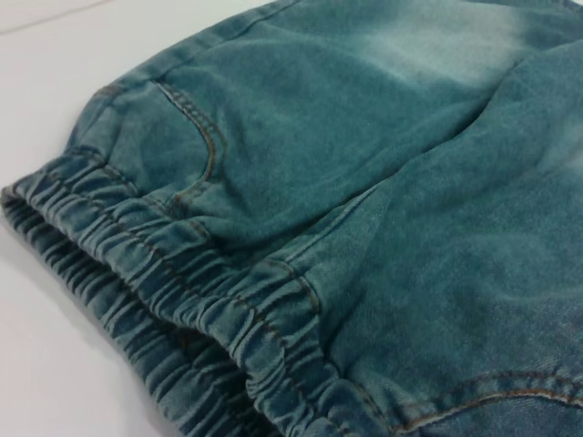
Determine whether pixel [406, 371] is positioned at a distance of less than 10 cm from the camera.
nope

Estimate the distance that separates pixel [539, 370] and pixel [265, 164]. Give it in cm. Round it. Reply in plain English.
It's about 17 cm.

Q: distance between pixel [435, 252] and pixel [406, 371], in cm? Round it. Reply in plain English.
It's about 7 cm.

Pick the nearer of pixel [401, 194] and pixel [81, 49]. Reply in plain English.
Pixel [401, 194] is closest.

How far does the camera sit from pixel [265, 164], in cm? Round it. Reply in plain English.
Estimated at 30 cm.

